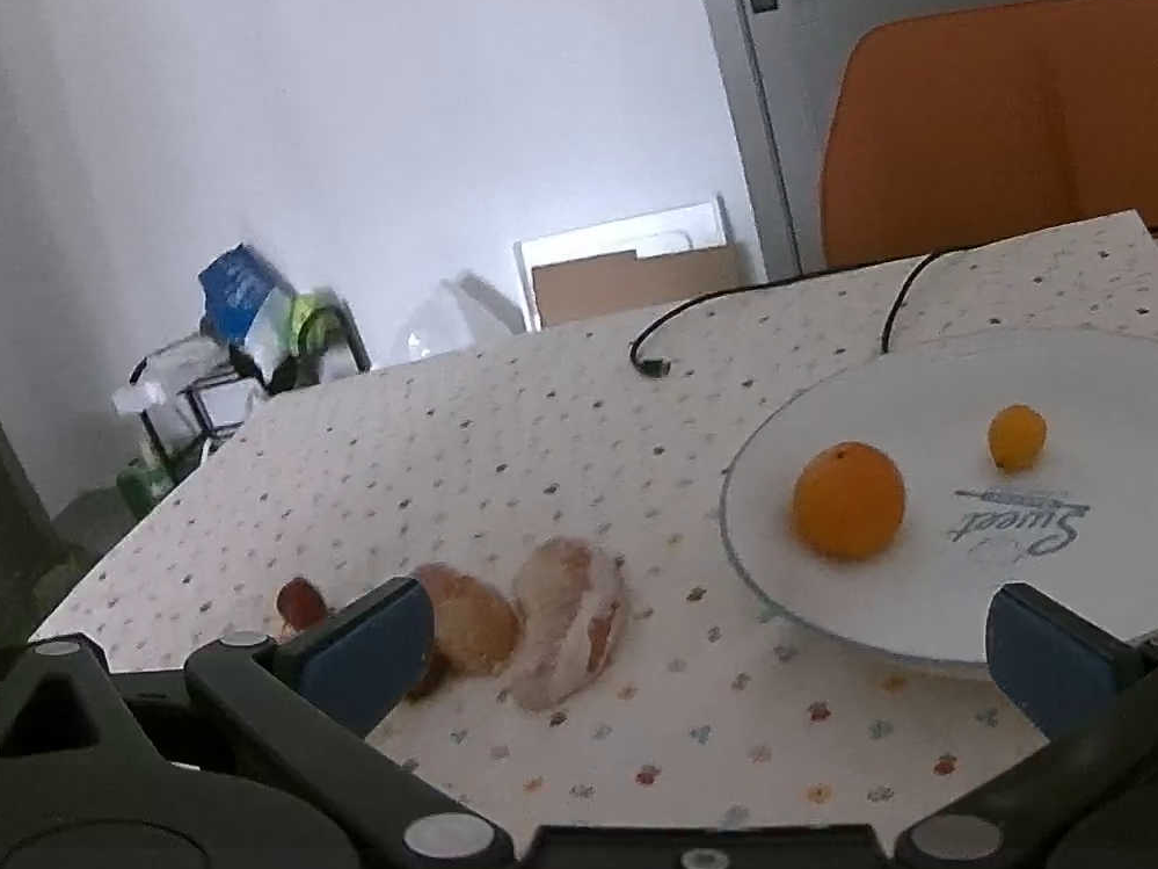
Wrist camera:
**Question:** Centring the small orange seen at [851, 491] horizontally in the frame: does it need to travel right or left? Answer in JSON.
**Answer:** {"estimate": "left"}

**Question:** Does the small orange seen at [851, 491] measure under 20 mm across? Answer in JSON.
**Answer:** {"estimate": false}

